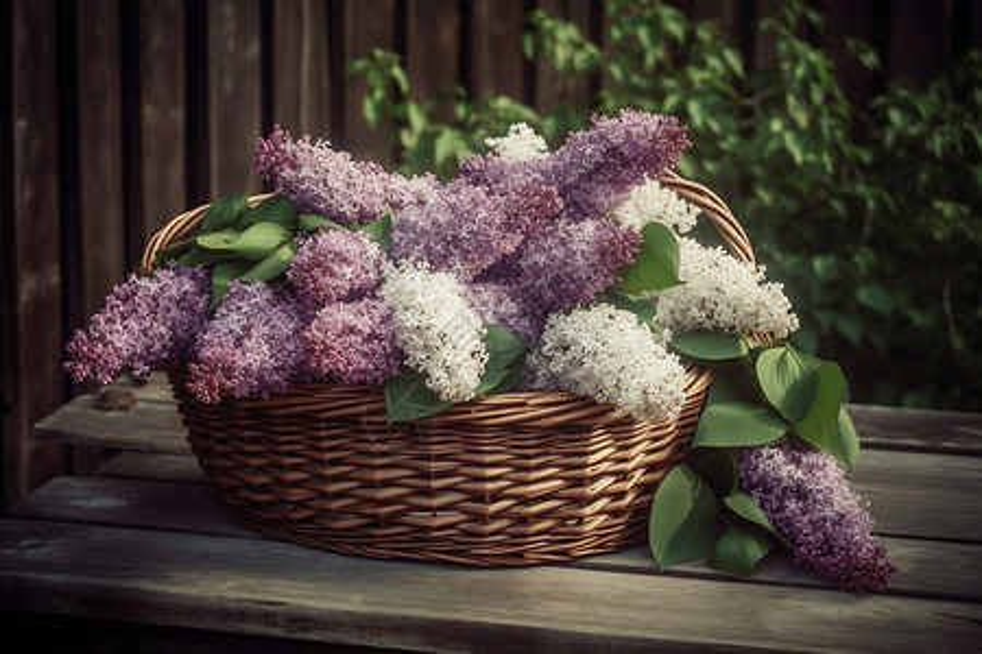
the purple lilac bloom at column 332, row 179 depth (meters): 1.6
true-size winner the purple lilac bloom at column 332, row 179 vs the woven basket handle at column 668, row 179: woven basket handle
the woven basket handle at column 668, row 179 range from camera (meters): 1.7
